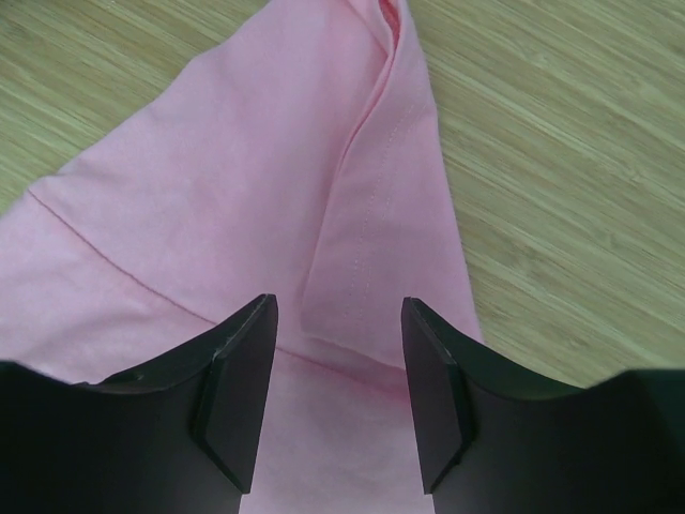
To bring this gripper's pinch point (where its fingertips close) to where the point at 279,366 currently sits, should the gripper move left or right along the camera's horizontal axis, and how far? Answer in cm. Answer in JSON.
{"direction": "left", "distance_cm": 2.3}

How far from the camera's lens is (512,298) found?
0.172 m

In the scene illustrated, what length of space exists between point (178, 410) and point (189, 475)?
16mm

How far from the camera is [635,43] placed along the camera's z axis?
0.174 m

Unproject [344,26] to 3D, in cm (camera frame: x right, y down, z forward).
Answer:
(0.0, -9.5, 17.1)

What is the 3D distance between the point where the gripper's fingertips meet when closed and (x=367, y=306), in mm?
22

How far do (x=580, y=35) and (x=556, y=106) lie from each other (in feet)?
0.105

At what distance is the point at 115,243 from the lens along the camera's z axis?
0.552 ft

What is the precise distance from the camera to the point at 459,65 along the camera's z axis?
0.567ft

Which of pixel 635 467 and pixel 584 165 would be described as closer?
pixel 635 467

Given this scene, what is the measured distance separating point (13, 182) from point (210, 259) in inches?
3.44

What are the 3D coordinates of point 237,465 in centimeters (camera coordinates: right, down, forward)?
(-2.5, 4.9, 9.8)

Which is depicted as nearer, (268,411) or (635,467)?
(635,467)

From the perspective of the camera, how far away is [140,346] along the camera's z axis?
169 mm

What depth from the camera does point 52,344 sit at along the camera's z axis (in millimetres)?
168

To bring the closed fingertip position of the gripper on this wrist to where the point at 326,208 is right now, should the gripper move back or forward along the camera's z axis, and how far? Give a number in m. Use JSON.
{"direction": "forward", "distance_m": 0.020}

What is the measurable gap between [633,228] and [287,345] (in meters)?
0.151

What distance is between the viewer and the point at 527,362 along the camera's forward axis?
172 mm

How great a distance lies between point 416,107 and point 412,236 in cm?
5.2

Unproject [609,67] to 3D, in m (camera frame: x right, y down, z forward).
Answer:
(0.111, -0.079, 0.174)

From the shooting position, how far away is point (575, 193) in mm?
173

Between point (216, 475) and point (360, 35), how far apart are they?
16.4 cm

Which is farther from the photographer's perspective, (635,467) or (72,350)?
(72,350)

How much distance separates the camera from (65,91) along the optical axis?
0.170m

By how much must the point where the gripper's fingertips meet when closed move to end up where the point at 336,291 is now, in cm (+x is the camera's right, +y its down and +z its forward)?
(0.0, -0.4, 1.8)
